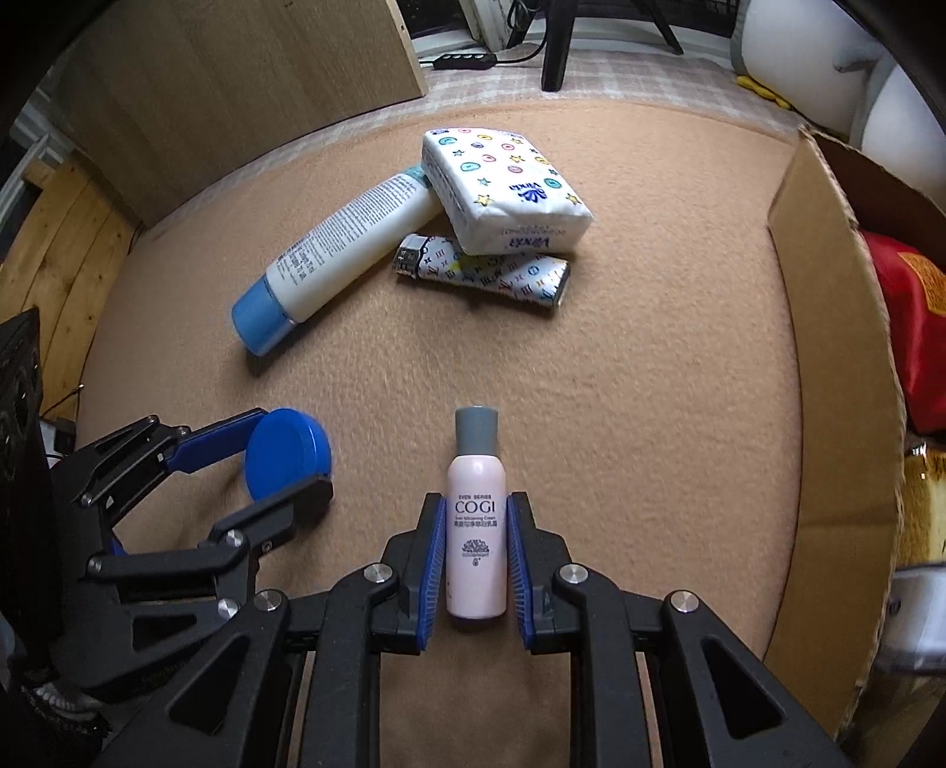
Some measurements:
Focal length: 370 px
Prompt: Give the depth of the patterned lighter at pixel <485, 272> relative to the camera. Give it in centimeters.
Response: 14.4

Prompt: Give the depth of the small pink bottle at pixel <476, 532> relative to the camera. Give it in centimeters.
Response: 10.8

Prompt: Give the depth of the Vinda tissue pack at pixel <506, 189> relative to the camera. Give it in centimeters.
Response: 11.8

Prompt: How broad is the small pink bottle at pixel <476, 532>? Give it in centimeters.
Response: 1.9

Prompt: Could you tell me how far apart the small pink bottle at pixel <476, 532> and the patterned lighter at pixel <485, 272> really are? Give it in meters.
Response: 0.101

